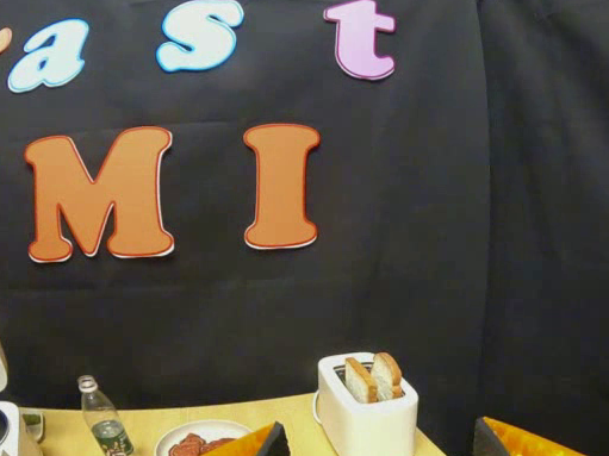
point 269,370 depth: 83.4 cm.
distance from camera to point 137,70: 72.1 cm.
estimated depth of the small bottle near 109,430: 44.8 cm.
